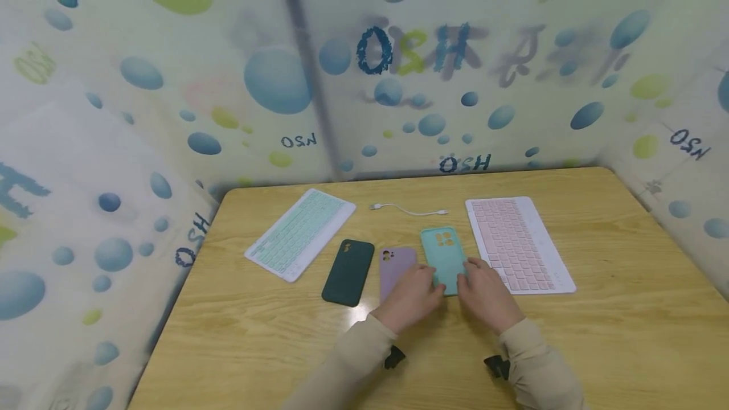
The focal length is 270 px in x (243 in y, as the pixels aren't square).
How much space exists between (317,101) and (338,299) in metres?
0.43

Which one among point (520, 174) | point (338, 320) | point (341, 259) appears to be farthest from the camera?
point (520, 174)

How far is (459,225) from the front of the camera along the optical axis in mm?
600

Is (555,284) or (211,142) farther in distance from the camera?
(211,142)

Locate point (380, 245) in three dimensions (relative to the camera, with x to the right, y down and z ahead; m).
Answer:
(0.021, 0.098, 0.580)

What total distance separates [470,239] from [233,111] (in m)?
0.57

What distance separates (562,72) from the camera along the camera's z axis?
1.719 ft

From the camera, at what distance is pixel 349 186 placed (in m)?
0.71

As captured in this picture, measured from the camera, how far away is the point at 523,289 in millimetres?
496

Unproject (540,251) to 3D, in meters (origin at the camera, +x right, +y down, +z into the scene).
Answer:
(0.339, 0.104, 0.539)

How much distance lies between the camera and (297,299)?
51.5cm

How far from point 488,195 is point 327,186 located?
1.329ft

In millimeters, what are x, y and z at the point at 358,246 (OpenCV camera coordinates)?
(-25, 101, 583)

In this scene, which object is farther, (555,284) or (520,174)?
(520,174)

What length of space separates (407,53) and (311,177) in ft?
1.27

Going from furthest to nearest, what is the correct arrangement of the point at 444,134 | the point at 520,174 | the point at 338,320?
the point at 520,174 > the point at 444,134 > the point at 338,320

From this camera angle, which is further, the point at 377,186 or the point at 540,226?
the point at 377,186

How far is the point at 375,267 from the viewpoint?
54.9cm

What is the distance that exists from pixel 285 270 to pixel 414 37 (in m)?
0.54

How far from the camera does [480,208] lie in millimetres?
620

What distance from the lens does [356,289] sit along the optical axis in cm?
51.8

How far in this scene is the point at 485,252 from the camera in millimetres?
550

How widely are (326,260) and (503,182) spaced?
480 millimetres
